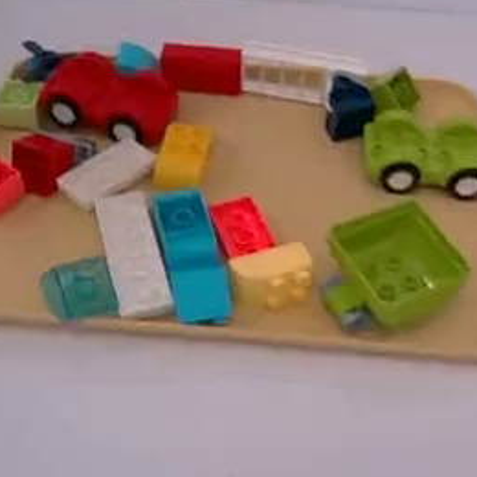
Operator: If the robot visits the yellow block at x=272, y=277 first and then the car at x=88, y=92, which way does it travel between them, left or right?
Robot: left
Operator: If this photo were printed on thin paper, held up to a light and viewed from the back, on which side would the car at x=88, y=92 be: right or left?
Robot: right
